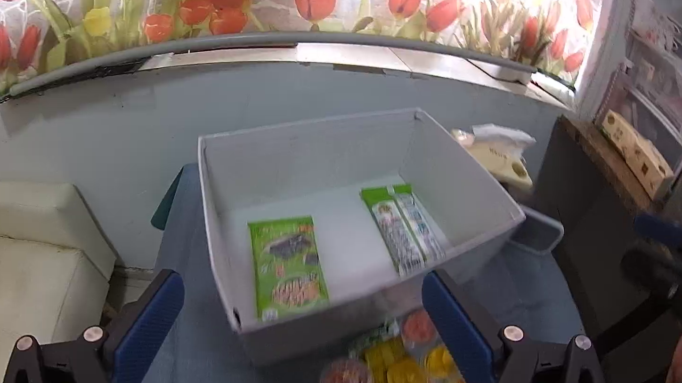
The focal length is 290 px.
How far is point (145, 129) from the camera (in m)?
0.489
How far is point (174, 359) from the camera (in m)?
0.228
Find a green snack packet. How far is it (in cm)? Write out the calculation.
Location: (286, 267)
Endpoints: (254, 272), (320, 265)
Size in pixels = sqrt((320 - 254)^2 + (272 - 265)^2) = 66 px
Physical size: about 7.0 cm
Depth = focal length * physical size / size in pixels = 290 * 7.0 / 66 = 30.8 cm
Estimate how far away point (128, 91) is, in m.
0.432
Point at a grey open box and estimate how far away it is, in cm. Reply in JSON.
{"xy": [461, 187], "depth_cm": 31.7}
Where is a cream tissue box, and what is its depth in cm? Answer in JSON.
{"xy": [494, 155], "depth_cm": 36.7}
